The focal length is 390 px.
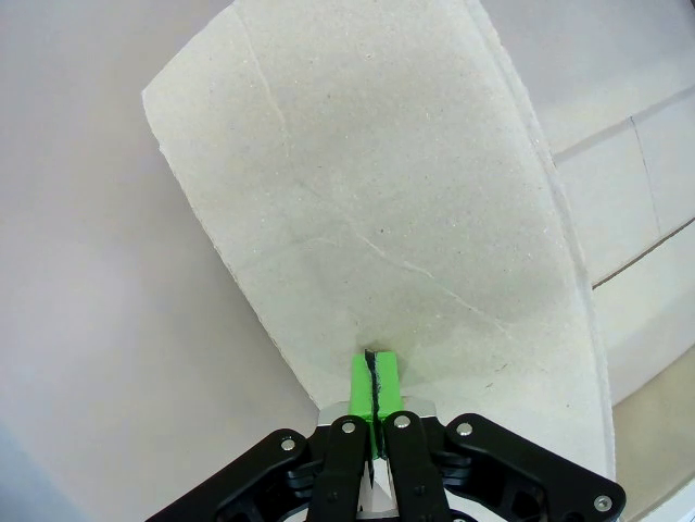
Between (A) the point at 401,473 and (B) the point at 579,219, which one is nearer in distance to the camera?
(A) the point at 401,473

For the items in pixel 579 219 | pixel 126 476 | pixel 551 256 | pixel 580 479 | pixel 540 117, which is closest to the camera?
pixel 580 479

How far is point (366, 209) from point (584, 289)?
81 mm

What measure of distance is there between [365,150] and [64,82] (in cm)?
20.5

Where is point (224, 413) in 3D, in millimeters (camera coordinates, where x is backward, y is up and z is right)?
(-250, -102, -84)

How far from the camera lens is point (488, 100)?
101mm

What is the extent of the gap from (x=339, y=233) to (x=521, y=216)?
0.199 ft

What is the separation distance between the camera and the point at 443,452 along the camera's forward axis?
9.1 cm

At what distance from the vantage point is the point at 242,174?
5.43 inches

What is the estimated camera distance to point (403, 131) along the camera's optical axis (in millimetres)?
112

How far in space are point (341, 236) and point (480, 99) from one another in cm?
6.4

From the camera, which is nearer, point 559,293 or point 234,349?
point 559,293

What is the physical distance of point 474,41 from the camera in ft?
0.312

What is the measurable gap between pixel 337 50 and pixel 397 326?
9.6 cm

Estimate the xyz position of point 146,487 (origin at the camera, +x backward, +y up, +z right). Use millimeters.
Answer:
(-277, -195, -177)

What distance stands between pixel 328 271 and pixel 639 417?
0.286 metres

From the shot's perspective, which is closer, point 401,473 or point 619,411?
point 401,473

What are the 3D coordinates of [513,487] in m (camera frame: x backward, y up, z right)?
(-0.078, -0.053, 0.040)

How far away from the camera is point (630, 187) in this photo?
208mm

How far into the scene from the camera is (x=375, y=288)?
0.139 m

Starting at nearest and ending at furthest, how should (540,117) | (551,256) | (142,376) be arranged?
(551,256), (540,117), (142,376)

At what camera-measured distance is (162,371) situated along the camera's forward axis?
0.239 metres

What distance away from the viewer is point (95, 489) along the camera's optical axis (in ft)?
0.927
